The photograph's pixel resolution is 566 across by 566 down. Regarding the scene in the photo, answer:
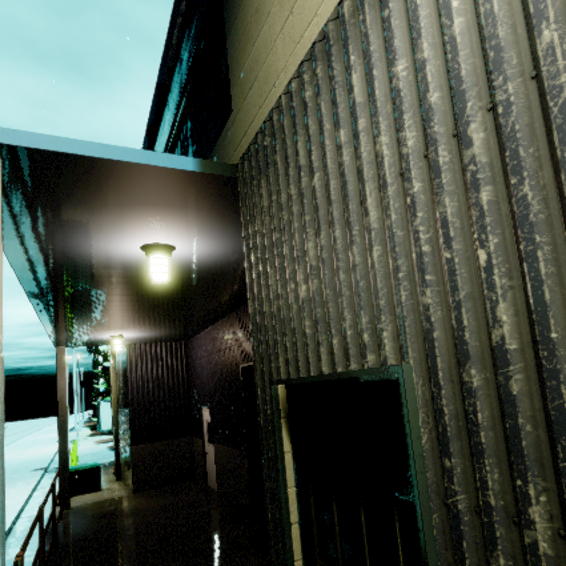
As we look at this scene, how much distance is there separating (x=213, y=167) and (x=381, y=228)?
233 cm

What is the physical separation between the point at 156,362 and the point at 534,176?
602 inches

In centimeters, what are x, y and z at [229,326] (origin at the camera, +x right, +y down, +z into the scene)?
(-131, 117, 1115)

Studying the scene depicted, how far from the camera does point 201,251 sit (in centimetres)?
600

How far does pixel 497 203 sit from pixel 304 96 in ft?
5.72

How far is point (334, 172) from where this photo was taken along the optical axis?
243 centimetres

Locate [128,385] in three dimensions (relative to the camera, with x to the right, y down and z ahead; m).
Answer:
(-5.08, 3.50, 14.82)

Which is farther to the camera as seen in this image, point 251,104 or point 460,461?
point 251,104

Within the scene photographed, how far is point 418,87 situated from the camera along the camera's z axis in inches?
71.0

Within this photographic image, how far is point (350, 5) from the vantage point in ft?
7.57

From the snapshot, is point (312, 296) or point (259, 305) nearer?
point (312, 296)

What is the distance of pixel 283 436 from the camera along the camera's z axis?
3.06 metres

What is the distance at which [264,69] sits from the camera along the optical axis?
3422mm

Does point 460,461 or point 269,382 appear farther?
point 269,382

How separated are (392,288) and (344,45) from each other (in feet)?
4.45

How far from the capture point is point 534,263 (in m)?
1.27

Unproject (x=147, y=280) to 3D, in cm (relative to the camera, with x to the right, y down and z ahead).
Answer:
(-214, 0, 725)

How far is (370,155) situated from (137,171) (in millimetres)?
2380

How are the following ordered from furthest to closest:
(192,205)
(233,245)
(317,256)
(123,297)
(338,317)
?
(123,297), (233,245), (192,205), (317,256), (338,317)

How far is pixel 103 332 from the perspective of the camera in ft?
39.7

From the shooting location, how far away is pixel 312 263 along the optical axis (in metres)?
2.67

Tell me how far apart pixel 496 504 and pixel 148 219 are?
432cm

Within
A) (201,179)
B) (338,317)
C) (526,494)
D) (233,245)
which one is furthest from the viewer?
(233,245)
